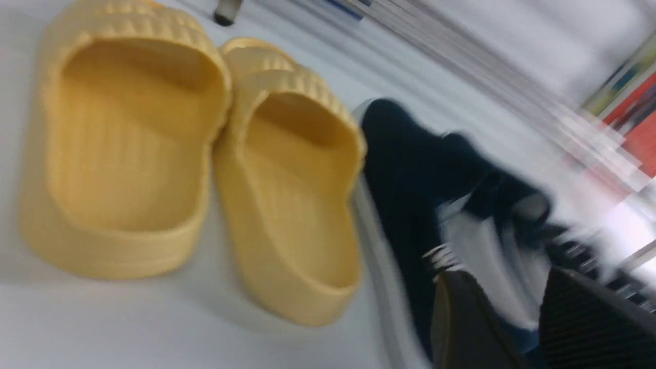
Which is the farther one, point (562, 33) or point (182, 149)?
point (562, 33)

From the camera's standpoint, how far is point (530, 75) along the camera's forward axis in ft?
2.65

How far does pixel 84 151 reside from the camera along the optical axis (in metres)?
0.24

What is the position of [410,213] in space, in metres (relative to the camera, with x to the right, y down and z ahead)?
(0.054, 0.016, 0.310)

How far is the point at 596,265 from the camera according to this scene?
40.6cm

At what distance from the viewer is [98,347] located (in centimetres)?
19.0

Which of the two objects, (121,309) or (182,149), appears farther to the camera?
(182,149)

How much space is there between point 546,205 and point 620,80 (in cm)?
55.2

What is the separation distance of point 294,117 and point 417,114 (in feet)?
0.86

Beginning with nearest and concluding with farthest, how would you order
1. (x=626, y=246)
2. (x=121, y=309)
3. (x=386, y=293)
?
(x=121, y=309) < (x=386, y=293) < (x=626, y=246)

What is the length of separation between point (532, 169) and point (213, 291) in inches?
22.24

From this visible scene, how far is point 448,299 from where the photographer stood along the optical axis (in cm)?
10.2

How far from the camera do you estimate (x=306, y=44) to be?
525 millimetres

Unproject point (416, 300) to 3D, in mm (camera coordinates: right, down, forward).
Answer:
(51, 65, 275)

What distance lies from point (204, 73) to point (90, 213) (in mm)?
120

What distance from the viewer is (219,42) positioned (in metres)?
0.42

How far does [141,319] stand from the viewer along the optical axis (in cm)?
20.8

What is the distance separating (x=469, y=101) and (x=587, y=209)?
0.785 ft

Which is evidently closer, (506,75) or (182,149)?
(182,149)

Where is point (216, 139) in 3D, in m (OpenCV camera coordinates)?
(-0.071, -0.032, 0.290)

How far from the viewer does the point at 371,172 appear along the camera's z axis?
35.0cm

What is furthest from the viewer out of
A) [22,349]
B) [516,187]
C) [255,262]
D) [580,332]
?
[516,187]

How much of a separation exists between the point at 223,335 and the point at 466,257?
0.18 meters
